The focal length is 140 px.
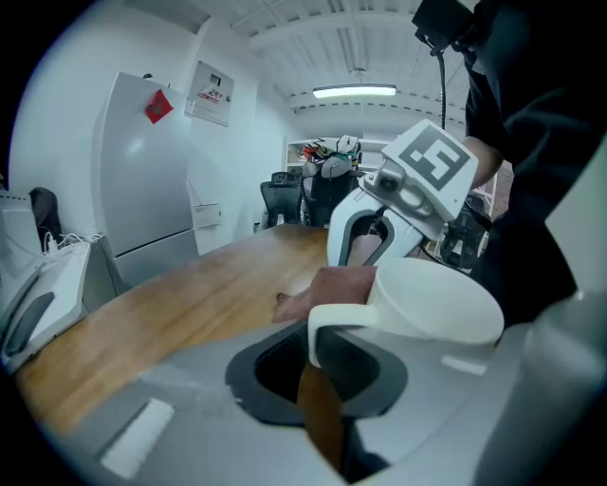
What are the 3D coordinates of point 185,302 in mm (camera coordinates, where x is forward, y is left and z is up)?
(165, 177, -83)

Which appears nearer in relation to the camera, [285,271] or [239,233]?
[285,271]

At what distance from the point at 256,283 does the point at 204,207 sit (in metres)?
1.267

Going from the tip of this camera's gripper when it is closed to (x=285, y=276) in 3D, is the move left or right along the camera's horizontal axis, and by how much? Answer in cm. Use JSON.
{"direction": "left", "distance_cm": 4.8}

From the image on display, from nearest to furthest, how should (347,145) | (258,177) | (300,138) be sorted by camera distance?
1. (347,145)
2. (258,177)
3. (300,138)

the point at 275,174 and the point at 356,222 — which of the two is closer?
the point at 356,222

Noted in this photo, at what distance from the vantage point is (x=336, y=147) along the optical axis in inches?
23.92

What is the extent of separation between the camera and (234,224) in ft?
4.937

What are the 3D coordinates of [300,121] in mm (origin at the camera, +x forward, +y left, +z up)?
(2496, 140, 2644)

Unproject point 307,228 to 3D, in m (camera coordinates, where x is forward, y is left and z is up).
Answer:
(0.619, -0.004, 0.076)

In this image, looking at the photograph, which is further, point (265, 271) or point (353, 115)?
point (353, 115)

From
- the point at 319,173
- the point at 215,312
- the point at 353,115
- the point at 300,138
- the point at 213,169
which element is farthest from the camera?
the point at 300,138

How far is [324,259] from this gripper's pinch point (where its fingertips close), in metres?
0.226

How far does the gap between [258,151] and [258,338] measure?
214.0cm

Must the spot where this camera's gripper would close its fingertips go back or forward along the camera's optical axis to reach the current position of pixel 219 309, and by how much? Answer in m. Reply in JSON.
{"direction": "forward", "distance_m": 0.055}

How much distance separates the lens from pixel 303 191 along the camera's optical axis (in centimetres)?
109.9

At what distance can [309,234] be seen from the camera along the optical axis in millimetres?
522

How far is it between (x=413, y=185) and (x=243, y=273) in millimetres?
286

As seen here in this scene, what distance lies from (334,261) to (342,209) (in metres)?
0.059

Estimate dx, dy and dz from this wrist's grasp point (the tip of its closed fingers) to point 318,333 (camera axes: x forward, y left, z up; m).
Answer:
(-0.016, 0.000, -0.010)

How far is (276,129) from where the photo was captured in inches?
74.70

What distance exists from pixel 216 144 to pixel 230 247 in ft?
4.358

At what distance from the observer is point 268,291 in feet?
0.694

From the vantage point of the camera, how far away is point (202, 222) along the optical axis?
1.109m

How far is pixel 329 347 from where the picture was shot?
0.270ft

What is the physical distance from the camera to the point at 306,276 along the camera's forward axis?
25.9cm

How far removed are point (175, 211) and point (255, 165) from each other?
1.330 metres
